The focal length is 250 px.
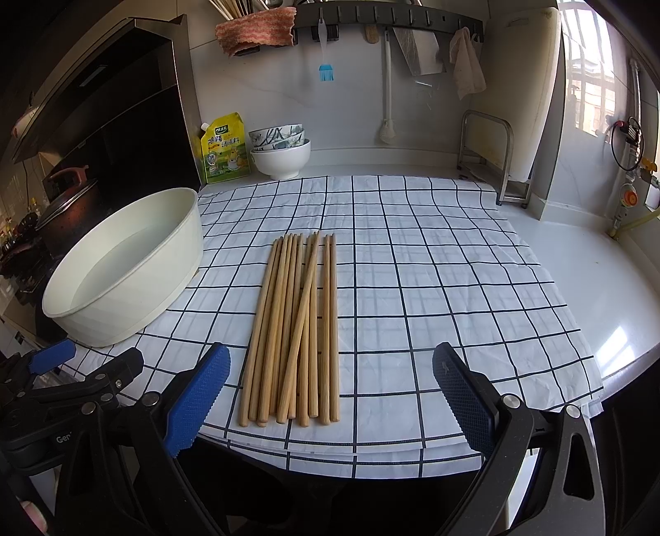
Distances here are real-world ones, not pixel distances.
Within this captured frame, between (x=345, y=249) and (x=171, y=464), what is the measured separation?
291 millimetres

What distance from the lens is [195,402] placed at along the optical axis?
73 mm

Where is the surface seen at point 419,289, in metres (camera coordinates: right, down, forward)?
(0.092, 0.008, 0.255)

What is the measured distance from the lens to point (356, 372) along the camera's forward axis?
0.192 m

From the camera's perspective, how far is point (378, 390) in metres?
0.178

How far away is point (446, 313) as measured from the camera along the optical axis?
22.7cm

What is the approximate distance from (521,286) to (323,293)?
0.774 feet

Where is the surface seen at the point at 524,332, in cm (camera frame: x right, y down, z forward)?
(19.3, 5.1, 19.6)

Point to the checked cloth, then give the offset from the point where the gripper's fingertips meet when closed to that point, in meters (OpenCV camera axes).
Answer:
(433, 289), offset (0.107, -0.028, 0.124)

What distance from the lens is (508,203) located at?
1.327 ft

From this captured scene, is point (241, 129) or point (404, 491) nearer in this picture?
point (404, 491)

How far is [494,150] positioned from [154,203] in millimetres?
652

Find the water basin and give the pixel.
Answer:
(124, 268)

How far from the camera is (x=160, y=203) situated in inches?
14.13

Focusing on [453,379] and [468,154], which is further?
[468,154]

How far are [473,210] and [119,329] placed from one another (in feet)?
1.756

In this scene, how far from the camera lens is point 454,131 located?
19.66 inches

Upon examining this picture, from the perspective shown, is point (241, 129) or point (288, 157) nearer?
point (288, 157)

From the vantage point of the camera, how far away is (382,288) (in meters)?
0.260
